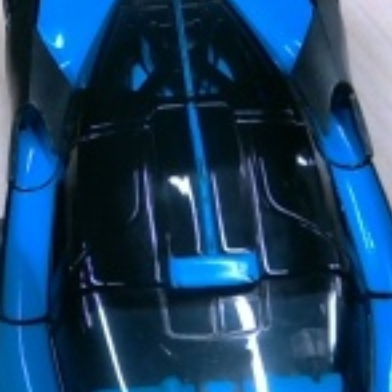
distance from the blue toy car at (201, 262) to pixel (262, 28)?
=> roughly 4.0 centimeters
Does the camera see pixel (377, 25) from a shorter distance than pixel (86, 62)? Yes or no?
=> no
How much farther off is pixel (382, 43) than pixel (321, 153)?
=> roughly 6.3 centimeters
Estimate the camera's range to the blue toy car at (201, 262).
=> roughly 7.8 centimeters
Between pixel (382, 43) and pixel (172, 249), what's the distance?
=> roughly 9.8 centimeters
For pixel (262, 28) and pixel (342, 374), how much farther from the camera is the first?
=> roughly 2.1 centimeters
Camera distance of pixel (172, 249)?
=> roughly 7.9 centimeters
